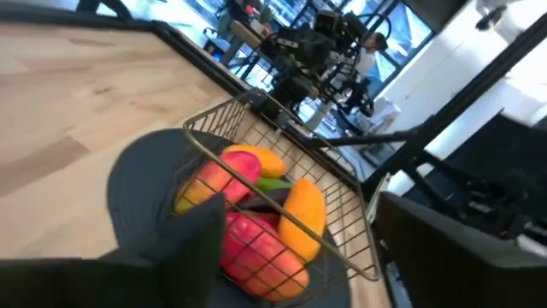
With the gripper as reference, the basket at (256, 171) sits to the left.
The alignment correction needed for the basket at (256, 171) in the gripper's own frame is 3.6 cm to the left and 8.4 cm down.
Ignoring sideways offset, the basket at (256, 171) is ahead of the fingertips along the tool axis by 23.1 cm.
